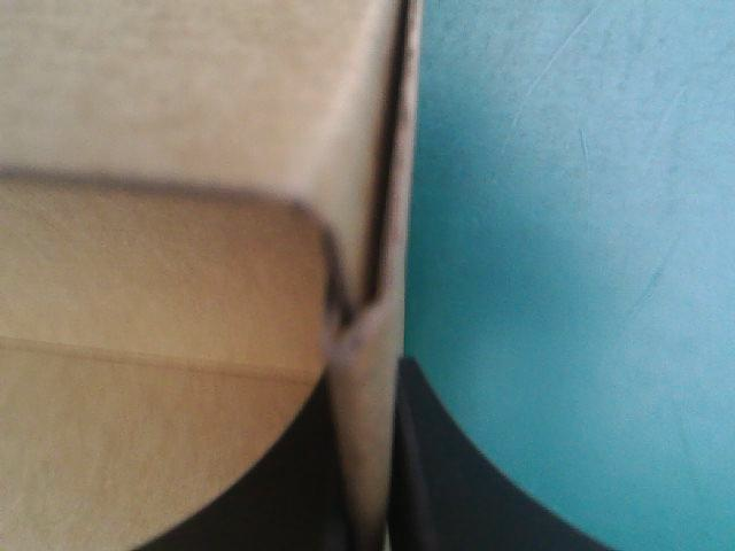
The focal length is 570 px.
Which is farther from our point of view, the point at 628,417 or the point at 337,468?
the point at 628,417

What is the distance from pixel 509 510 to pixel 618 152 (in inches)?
6.90

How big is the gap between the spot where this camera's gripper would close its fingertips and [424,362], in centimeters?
11.8

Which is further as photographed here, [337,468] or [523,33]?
[523,33]

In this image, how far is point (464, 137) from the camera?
0.23 metres

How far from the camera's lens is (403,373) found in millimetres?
110

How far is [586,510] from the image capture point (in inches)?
8.77

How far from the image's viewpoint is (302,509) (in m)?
0.07

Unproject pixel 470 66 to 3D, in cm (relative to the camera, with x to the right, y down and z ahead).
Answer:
(4.1, -7.2, 22.4)

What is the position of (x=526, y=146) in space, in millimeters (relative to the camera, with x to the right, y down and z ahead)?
(62, -40, 220)

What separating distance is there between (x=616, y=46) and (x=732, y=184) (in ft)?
0.21

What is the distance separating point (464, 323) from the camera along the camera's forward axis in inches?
9.07

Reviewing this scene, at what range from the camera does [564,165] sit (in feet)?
0.71

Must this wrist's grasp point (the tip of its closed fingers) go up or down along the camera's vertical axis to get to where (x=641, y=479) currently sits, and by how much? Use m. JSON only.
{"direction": "down", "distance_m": 0.055}

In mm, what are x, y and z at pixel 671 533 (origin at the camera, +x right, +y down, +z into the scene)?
(115, 107, 215)

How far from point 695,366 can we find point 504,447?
7.7 centimetres

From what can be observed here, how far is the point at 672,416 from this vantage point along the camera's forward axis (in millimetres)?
212

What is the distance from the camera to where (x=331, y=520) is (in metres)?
0.07

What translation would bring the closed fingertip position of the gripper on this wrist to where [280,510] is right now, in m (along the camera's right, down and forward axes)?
(-0.011, -0.002, -0.056)

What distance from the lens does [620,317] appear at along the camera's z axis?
214 millimetres

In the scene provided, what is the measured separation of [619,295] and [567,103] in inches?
2.94

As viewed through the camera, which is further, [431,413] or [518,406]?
[518,406]

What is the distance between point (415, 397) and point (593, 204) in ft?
0.48

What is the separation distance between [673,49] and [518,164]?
6.5cm

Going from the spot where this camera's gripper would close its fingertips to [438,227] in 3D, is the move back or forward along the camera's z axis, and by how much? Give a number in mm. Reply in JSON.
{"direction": "forward", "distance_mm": 109}
